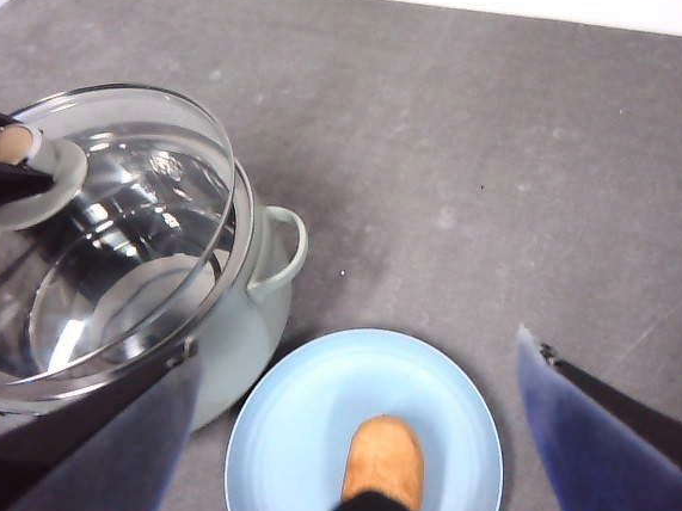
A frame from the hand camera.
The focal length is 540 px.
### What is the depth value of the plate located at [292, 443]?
around 422 mm

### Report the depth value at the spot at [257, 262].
around 380 mm

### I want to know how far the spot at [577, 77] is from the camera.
around 600 mm

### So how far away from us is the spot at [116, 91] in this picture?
around 418 mm

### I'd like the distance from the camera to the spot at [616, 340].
around 433 mm

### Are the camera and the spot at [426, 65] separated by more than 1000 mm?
no

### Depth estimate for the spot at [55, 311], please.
around 469 mm

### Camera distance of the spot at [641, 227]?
around 486 mm

